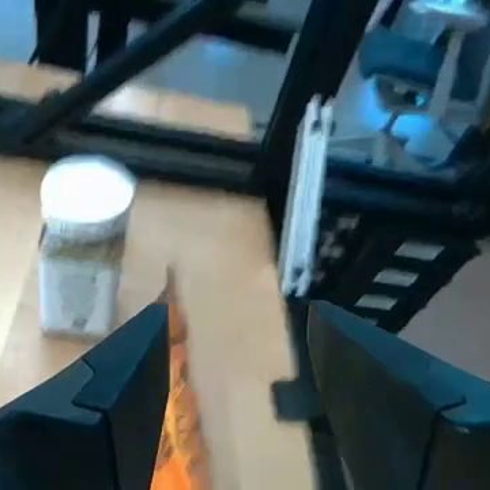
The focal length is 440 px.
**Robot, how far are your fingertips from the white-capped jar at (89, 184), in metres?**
About 0.137 metres

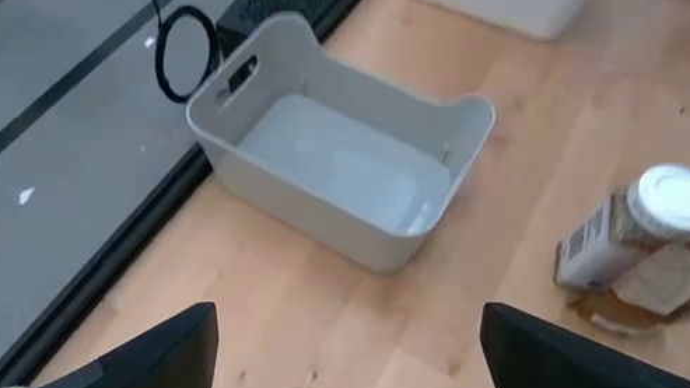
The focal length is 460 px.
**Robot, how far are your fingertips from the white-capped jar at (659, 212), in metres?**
About 0.242 metres

